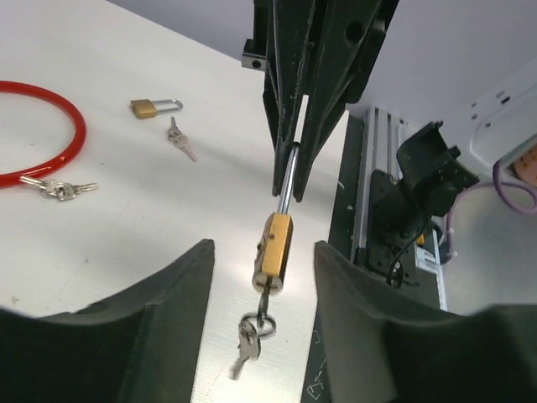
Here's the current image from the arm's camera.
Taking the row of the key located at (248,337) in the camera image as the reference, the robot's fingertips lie above it.
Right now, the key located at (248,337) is 4 cm from the gripper tips.
